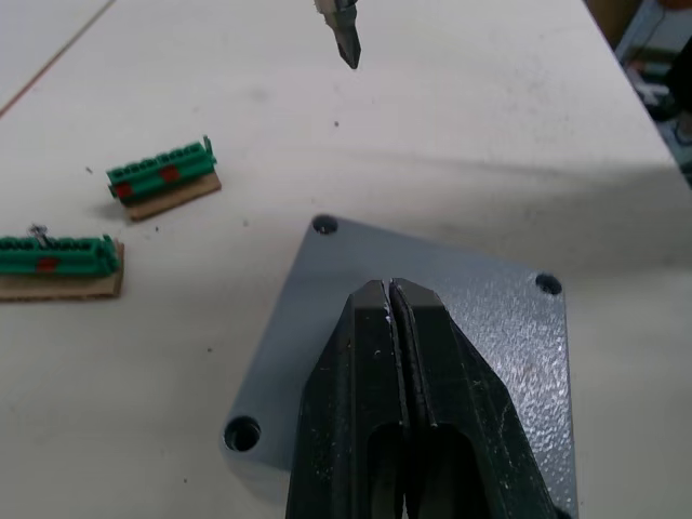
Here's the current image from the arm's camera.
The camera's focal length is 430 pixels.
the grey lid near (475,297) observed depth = 0.114 meters
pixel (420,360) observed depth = 0.066 meters
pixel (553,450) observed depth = 0.092 meters
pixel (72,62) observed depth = 0.268 meters
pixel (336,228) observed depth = 0.127 meters
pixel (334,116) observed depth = 0.253 meters
